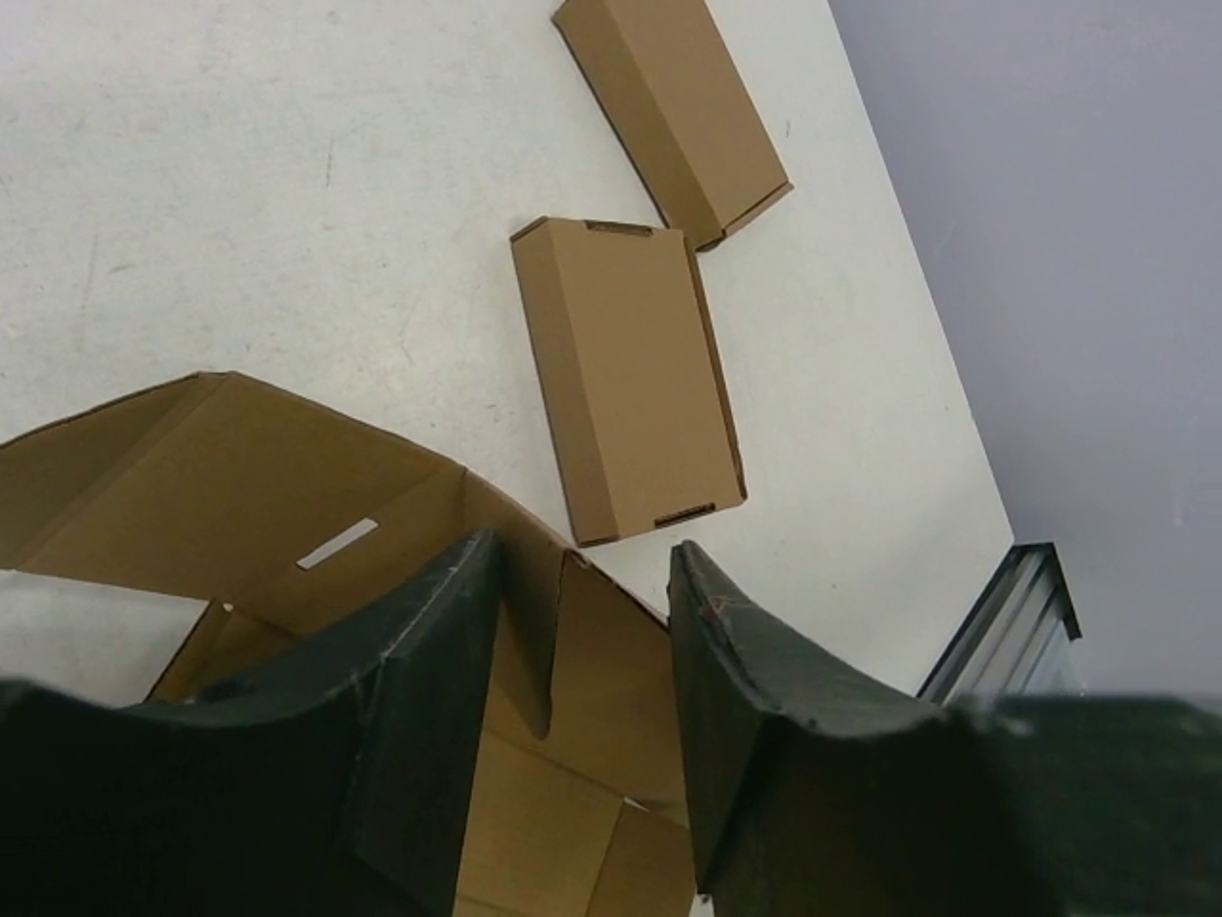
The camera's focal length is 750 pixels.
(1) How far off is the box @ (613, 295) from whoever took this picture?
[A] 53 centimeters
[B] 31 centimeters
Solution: B
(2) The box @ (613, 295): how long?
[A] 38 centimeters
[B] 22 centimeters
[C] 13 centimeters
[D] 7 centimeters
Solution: C
